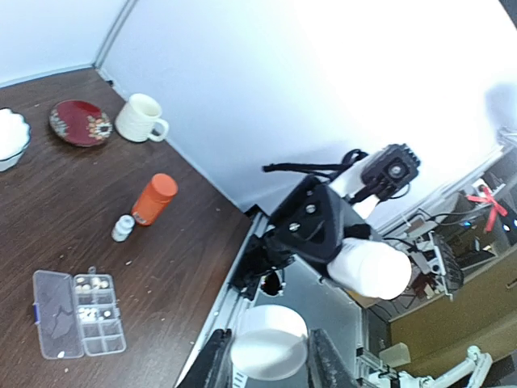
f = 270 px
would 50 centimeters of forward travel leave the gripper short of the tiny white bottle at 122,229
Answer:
No.
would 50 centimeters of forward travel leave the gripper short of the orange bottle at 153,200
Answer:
No.
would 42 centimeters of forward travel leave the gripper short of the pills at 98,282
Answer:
No.
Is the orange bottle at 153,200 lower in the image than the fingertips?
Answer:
No.
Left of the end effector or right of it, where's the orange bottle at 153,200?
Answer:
left
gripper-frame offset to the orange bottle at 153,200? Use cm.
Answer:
left by 20.8, down by 10.2, forward by 36.1
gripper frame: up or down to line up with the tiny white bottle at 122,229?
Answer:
down
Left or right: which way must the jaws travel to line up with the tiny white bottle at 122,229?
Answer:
left
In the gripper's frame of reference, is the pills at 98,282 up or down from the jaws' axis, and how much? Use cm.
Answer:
down by 18.5
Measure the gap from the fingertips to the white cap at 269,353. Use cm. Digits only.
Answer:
0.8
